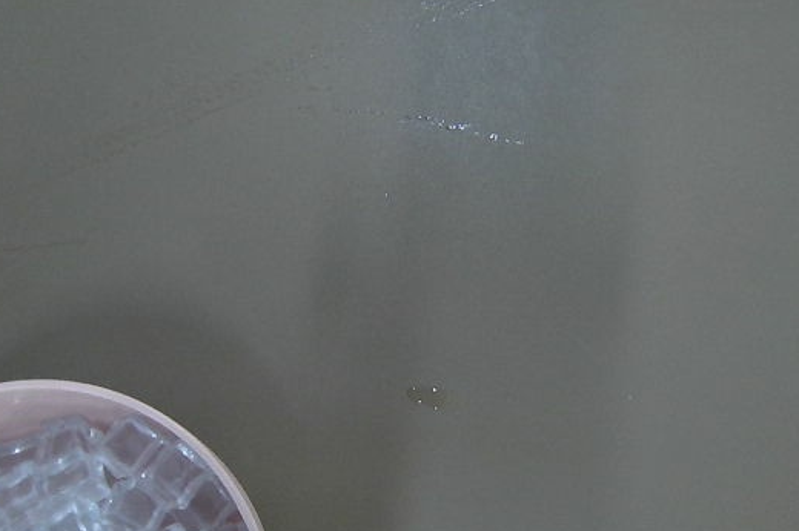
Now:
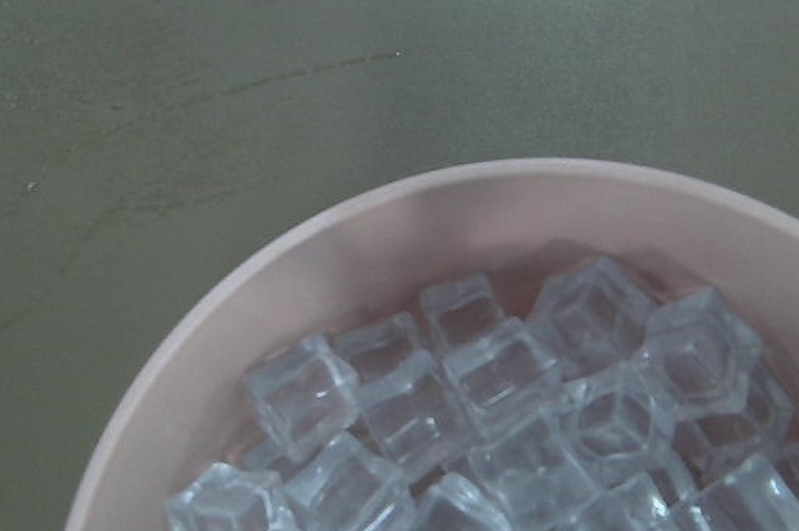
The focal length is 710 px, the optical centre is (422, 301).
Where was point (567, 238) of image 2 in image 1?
[102, 408]
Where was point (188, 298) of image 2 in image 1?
out of view
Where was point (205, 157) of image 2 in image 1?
out of view
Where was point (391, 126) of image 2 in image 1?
[73, 292]
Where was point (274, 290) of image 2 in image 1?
out of view
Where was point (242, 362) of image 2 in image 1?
out of view
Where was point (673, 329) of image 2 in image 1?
[162, 460]
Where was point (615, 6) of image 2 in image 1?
[226, 227]
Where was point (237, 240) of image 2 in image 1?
out of view
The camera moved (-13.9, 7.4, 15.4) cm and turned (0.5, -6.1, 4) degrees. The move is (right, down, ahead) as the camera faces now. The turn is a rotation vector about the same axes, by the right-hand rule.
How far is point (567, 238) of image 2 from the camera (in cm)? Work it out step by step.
Match in image 1: (102, 408)
Lens distortion: small
Corrected for the turn = (102, 408) rotated by (-0.5, 6.1, -4) degrees = (197, 429)
Shift in x = 197 − 567 = -370 px
Pixels from centre = 197 − 422 = -225 px
Depth = (focal length × move right − pixels from centre × move ahead) ÷ shift = (710 × (-13.9) − (-225) × 15.4) ÷ (-370) = (-9869 − (-3465)) ÷ (-370) = -6404 ÷ (-370) = 17.3 cm
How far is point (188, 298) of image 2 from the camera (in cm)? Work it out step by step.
Match in image 1: out of view, so can't triangulate
Depth ≈ 25.8 cm
